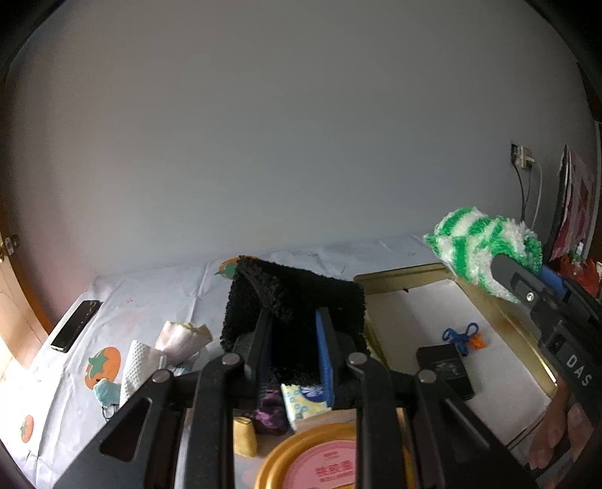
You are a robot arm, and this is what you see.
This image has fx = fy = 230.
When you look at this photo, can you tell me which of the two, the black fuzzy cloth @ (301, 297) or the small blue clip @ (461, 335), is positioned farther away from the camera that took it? the small blue clip
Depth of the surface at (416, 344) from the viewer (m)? 0.24 m
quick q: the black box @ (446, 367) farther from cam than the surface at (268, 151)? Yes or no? no
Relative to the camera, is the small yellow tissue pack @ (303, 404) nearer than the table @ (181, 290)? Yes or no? yes
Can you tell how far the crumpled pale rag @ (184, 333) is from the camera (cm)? 22 cm
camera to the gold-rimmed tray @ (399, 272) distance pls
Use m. 0.32 m
